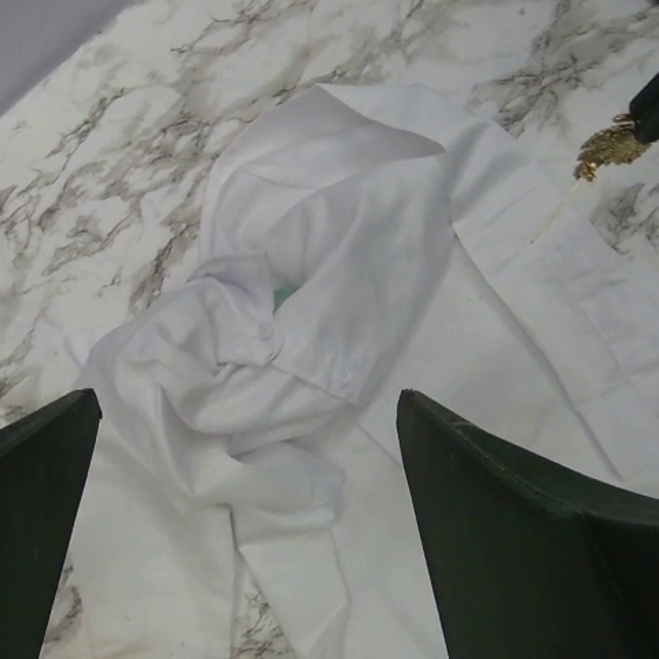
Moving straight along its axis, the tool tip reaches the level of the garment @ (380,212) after 23 centimetres.
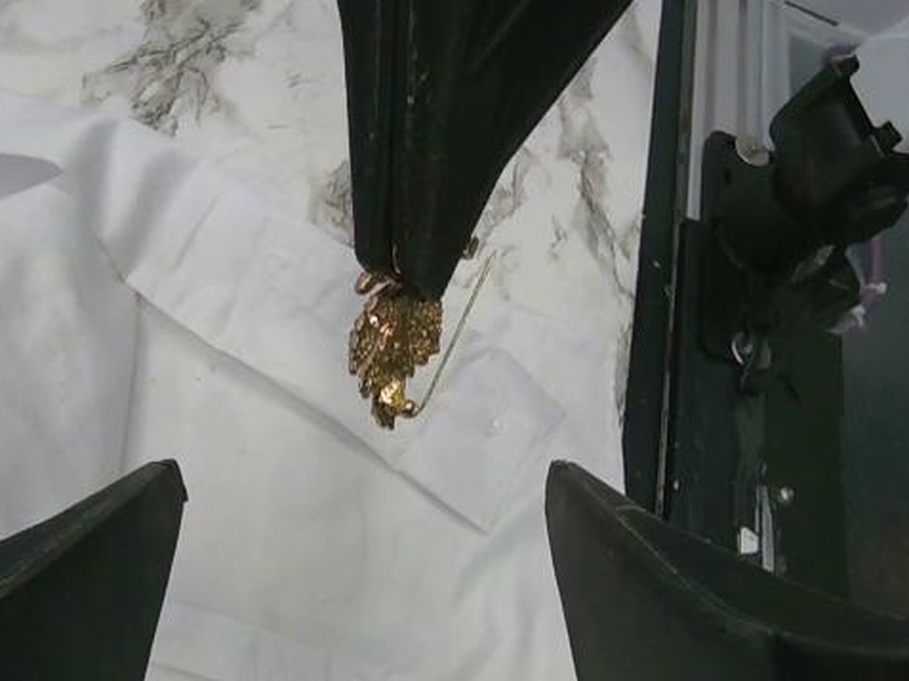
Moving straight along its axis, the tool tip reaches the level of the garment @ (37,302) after 15 centimetres.
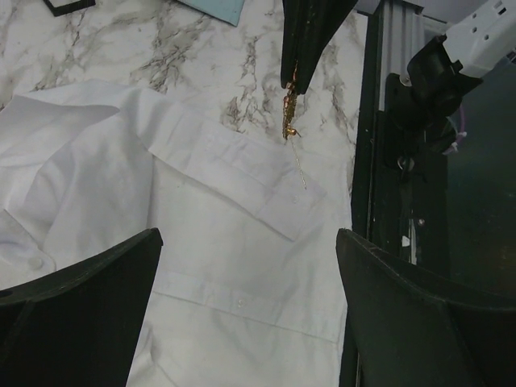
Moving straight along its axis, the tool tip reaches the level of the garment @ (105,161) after 17 centimetres.
